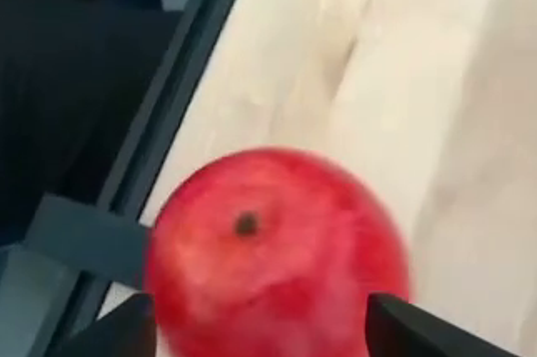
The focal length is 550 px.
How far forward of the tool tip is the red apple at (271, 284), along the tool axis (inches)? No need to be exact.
1
